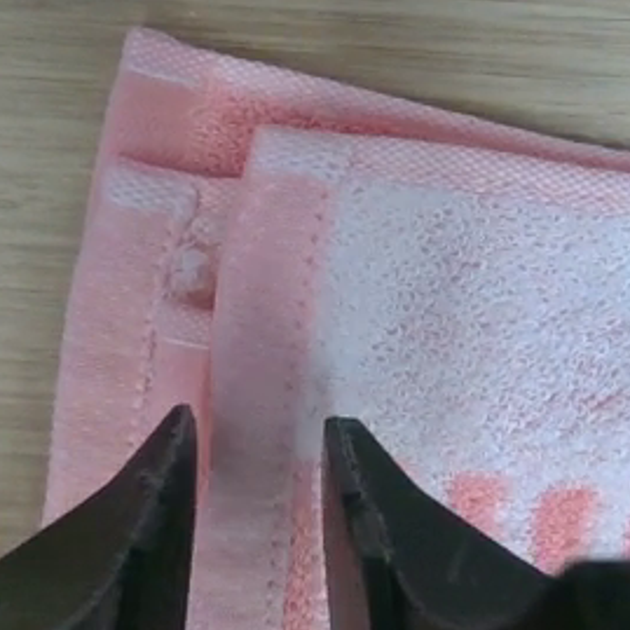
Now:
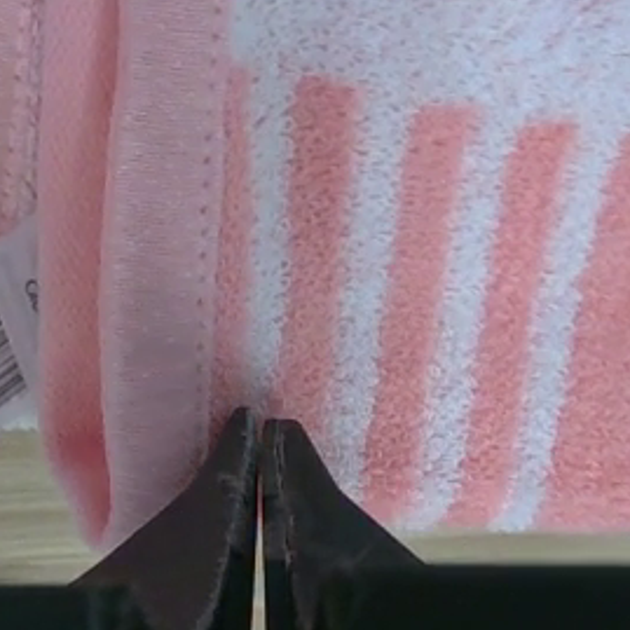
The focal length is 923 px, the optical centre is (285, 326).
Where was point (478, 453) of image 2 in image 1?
out of view
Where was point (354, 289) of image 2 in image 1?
hidden
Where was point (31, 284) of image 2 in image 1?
hidden
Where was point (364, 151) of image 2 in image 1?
hidden
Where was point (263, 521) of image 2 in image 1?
on the gripper
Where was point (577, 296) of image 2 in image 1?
hidden
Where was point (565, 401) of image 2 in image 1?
out of view
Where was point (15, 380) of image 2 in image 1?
out of view
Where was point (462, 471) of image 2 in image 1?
out of view
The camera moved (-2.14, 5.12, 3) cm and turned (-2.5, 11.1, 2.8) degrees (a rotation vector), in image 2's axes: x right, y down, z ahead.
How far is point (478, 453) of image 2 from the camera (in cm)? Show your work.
In image 1: out of view, so can't triangulate
Estimated depth: about 16.4 cm
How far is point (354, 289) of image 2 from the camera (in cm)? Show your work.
In image 1: hidden, so can't triangulate
Estimated depth: about 15.0 cm
